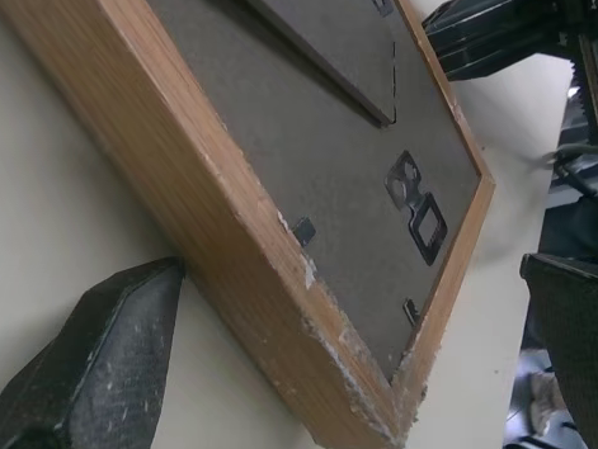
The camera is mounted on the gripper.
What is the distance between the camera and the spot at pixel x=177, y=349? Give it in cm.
9.7 cm.
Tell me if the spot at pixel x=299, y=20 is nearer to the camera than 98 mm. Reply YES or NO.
NO.
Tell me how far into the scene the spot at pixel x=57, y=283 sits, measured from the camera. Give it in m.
0.086 m.
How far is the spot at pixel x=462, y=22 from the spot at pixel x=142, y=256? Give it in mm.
174 mm.
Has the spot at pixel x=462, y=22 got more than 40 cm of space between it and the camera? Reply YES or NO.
NO.
